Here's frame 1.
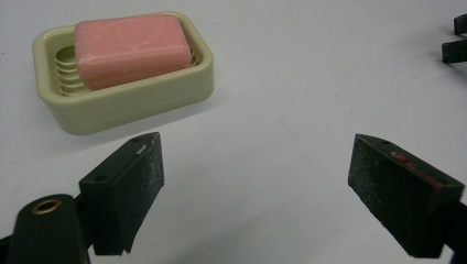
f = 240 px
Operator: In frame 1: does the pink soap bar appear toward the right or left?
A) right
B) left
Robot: B)
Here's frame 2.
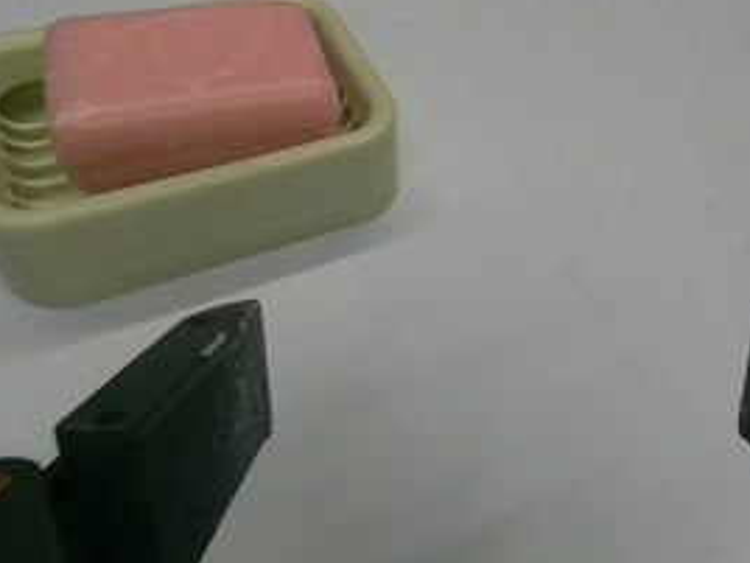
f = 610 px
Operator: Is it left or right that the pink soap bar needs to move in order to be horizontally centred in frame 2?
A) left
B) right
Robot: B)
